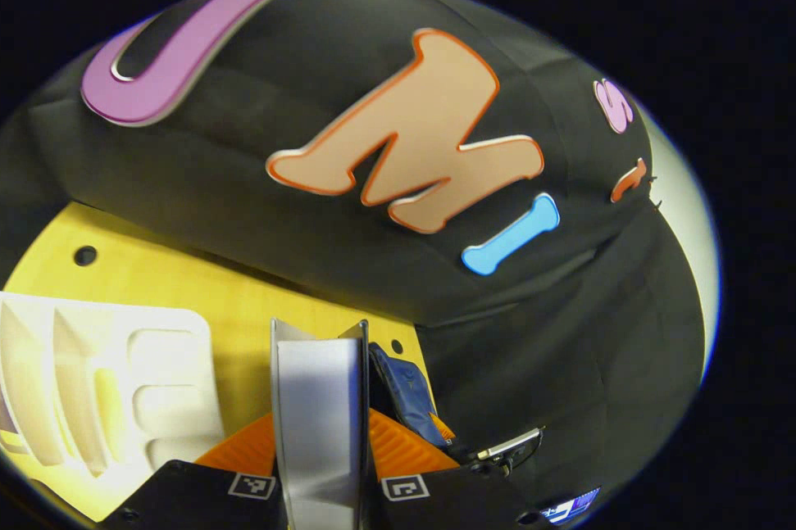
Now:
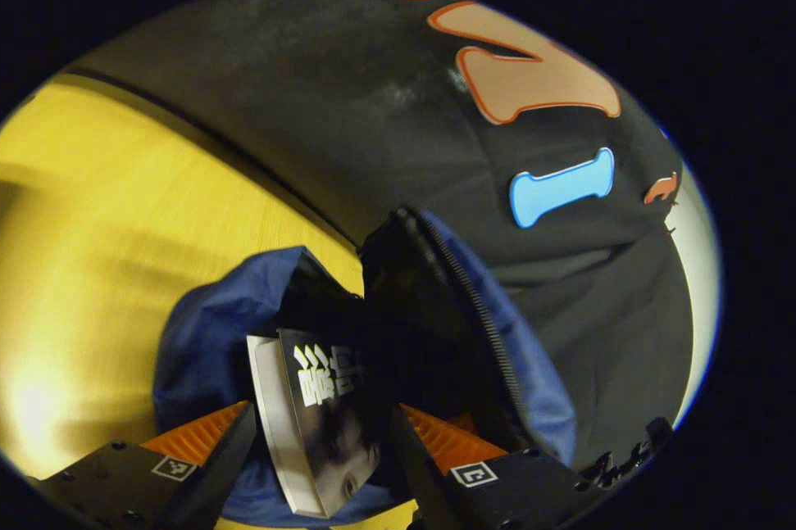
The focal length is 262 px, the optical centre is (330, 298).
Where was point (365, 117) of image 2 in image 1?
[352, 261]
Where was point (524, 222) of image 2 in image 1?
[485, 272]
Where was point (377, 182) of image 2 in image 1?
[372, 284]
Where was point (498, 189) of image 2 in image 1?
[454, 263]
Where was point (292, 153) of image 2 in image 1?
[318, 281]
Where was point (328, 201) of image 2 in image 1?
[347, 295]
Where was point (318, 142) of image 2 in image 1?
[331, 275]
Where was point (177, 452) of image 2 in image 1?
on the gripper
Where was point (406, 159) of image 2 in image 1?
[383, 272]
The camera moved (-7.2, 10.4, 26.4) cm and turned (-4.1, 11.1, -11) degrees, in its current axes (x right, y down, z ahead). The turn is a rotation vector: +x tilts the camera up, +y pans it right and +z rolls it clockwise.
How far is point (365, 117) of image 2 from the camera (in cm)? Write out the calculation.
Match in image 1: (352, 261)
Lens distortion: too large to triangulate
Depth ≈ 21.1 cm
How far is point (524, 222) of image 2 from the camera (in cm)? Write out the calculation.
Match in image 1: (485, 272)
Lens distortion: too large to triangulate
Depth ≈ 37.0 cm
